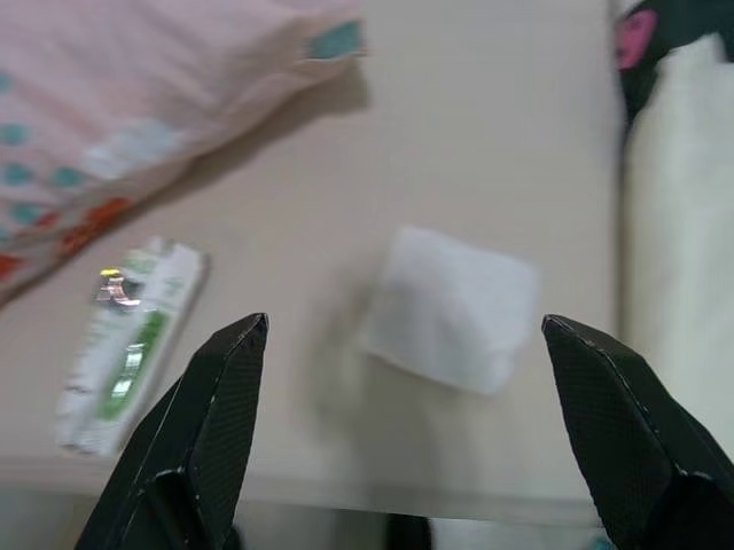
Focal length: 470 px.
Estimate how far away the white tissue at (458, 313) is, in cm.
30.0
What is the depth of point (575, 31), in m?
0.389
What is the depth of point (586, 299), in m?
0.302
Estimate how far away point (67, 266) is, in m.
0.334
